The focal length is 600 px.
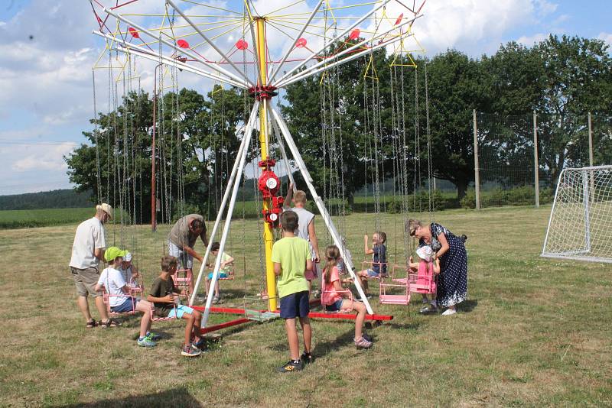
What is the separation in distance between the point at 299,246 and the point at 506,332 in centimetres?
285

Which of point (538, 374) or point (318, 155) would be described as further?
point (318, 155)

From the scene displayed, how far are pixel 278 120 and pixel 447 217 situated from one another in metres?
24.3

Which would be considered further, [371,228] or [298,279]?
[371,228]

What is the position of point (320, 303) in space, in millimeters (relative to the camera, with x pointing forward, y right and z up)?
(8781, 207, -1457)

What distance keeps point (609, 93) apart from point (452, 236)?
4687 cm

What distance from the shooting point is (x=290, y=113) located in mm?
41844

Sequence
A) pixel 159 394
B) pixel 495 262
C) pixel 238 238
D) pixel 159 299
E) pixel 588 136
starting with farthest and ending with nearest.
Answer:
pixel 588 136 → pixel 238 238 → pixel 495 262 → pixel 159 299 → pixel 159 394

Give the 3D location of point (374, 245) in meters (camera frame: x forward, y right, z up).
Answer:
(9.54, 1.09, -0.66)

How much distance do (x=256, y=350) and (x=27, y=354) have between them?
8.59ft

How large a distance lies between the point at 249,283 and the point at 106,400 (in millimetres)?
6569

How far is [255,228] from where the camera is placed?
2895cm

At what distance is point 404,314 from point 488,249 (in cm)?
811

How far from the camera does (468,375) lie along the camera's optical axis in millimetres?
5523

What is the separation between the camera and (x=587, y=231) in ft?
47.7

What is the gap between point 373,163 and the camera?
40969 millimetres

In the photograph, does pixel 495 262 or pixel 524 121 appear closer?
pixel 495 262

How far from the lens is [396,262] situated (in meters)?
13.8

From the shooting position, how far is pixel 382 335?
7.07m

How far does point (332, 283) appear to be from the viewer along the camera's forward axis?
7.23m

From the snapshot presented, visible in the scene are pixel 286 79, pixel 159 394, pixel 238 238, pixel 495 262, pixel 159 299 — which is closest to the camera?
pixel 159 394

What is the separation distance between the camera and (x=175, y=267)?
274 inches

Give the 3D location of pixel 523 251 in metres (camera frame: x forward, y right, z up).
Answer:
(14.79, 5.35, -1.18)
